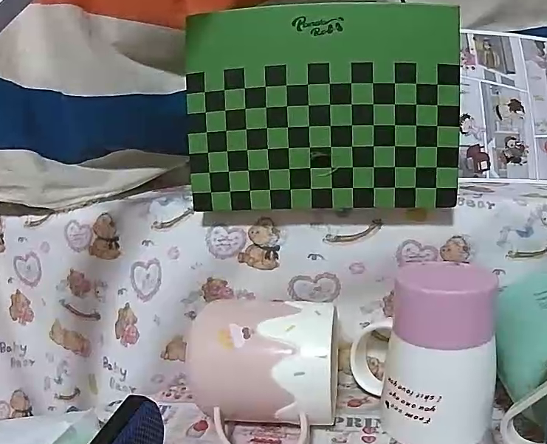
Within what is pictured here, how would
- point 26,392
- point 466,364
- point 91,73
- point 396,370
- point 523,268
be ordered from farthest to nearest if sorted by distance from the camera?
point 26,392, point 91,73, point 523,268, point 396,370, point 466,364

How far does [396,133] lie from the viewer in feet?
0.89

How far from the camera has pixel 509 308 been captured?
0.28m

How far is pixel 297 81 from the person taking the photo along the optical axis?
0.27m

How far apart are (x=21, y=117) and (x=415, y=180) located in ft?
1.05

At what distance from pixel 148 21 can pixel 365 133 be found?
20.9 cm

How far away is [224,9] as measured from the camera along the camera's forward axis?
343 millimetres

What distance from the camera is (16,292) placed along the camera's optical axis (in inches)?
14.92

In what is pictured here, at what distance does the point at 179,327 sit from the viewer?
332 mm

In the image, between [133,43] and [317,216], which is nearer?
[317,216]

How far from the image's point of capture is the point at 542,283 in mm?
274

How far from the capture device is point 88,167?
375mm

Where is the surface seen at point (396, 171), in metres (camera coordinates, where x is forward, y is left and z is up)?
(0.276, -0.076, 0.032)

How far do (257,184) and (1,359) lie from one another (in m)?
0.30

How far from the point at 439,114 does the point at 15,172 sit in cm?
32.8

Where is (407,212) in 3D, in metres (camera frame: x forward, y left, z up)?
(0.296, -0.089, 0.007)

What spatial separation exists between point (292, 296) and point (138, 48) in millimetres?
240

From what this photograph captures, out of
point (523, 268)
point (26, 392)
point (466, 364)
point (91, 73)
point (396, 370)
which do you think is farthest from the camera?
point (26, 392)

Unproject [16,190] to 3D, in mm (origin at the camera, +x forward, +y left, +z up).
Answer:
(341, 219, 31)

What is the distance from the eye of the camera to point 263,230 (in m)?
0.31

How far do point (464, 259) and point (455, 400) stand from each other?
104 mm

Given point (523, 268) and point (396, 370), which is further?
point (523, 268)

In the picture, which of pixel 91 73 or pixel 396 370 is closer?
pixel 396 370
